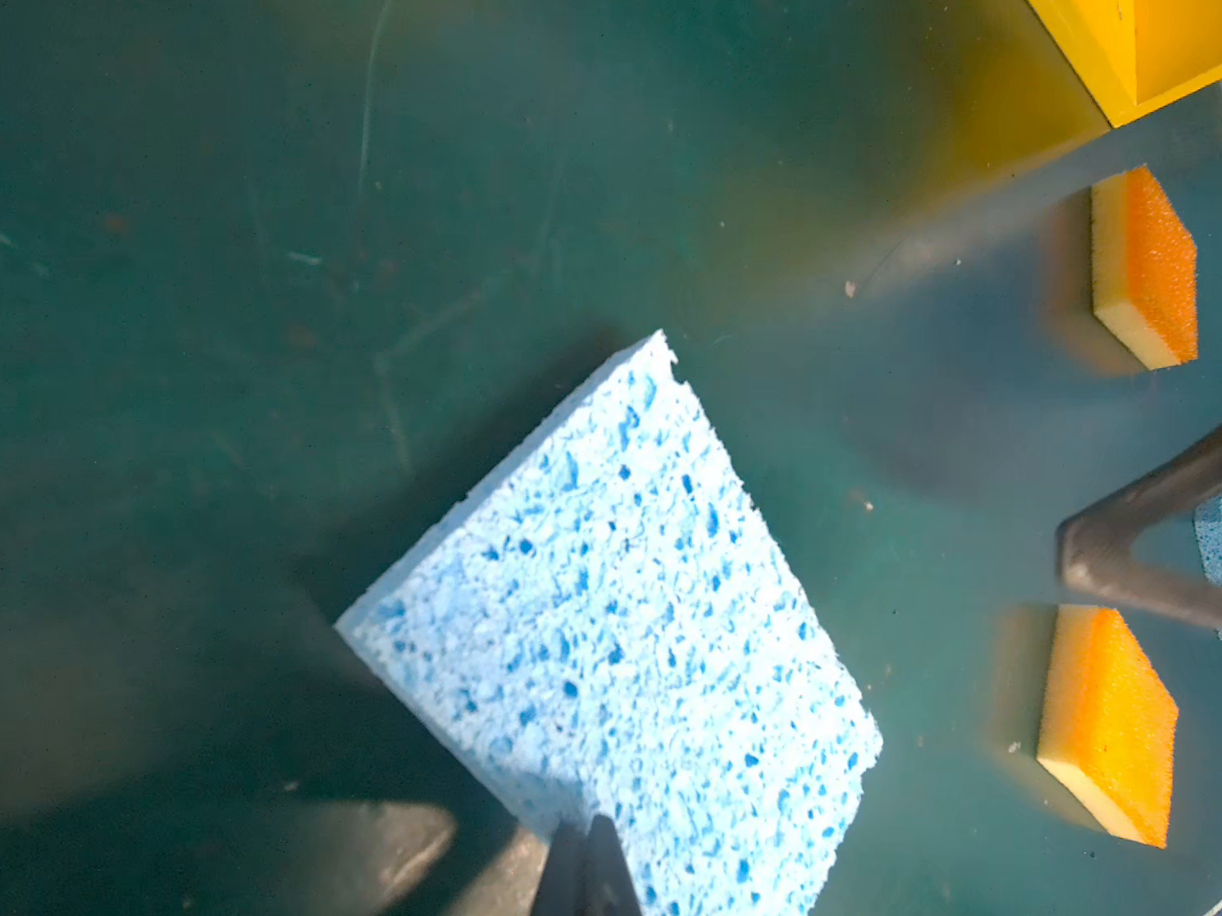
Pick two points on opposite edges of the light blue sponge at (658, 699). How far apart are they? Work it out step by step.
Physical span ≈ 6.8 cm
Opposite edges: (527, 827), (791, 572)
Span in pixels = sqrt((791 - 527)^2 + (827 - 572)^2) = 367 px
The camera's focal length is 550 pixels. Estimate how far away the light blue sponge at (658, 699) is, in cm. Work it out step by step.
Depth = focal length * physical span / span in pixels = 550 * 6.8 / 367 = 10.2 cm
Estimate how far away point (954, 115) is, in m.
0.208
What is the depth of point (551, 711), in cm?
8.7
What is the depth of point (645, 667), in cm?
9.6
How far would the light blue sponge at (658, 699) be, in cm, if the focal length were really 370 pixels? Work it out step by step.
Depth = focal length * physical span / span in pixels = 370 * 6.8 / 367 = 6.9 cm
